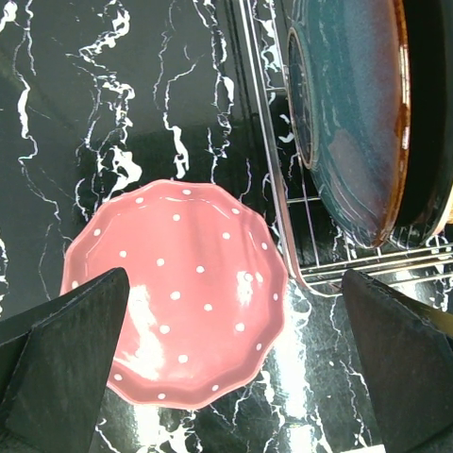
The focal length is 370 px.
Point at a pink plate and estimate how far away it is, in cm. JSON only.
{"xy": [198, 255], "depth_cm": 33.6}
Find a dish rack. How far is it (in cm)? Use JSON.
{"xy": [318, 252], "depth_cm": 35.8}
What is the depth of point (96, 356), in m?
0.114
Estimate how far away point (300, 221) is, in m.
0.360
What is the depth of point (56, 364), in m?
0.088
